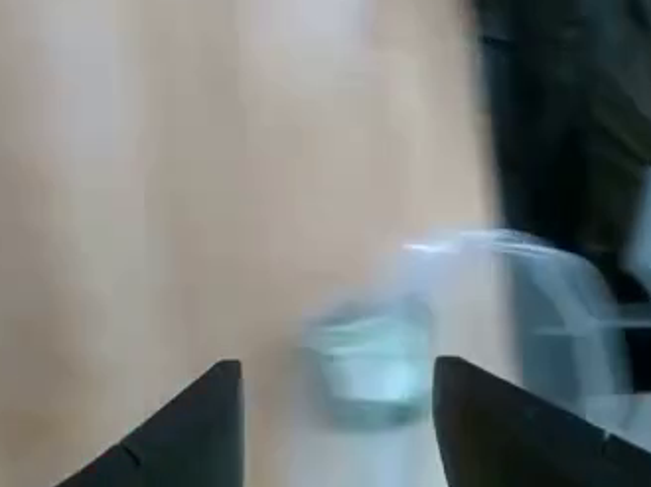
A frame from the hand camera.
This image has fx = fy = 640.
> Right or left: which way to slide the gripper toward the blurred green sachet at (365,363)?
Right
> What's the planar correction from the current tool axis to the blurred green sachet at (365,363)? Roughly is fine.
Right: 2 cm, then down: 4 cm
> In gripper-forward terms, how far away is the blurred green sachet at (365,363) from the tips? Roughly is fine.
8 cm
